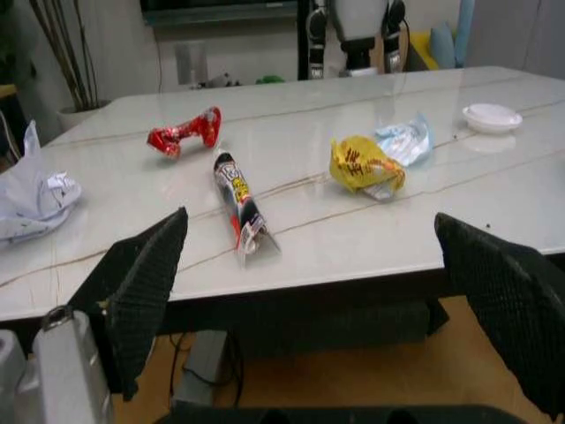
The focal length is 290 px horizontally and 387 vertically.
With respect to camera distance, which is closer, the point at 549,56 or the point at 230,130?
the point at 230,130

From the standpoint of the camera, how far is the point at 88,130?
0.656 metres

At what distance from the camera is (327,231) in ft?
1.035

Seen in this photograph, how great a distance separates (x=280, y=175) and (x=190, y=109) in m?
0.427

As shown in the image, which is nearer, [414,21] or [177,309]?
[177,309]

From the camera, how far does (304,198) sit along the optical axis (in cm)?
37.4

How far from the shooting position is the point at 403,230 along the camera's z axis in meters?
0.310

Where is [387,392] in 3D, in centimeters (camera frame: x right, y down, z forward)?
(38.9, 49.1, 102.0)

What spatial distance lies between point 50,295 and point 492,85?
99.6cm

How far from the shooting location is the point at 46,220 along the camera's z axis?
344mm

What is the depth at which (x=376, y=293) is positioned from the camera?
27.7cm

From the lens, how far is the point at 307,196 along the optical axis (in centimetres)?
37.6

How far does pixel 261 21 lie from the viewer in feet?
7.642

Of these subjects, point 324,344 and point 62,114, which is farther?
point 62,114

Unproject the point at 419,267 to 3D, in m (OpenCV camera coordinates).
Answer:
(0.132, 0.040, 0.268)

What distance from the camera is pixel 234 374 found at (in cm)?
109.3

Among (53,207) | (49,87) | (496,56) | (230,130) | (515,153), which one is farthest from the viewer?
(49,87)

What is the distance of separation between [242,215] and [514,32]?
1.803 m

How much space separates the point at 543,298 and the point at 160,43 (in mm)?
2686

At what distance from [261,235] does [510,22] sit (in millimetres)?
1825

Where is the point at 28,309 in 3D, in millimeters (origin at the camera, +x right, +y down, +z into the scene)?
(-226, 67, 253)

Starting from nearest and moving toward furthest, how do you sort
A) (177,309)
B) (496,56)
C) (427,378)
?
(177,309) < (427,378) < (496,56)

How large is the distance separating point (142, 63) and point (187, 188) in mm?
2364
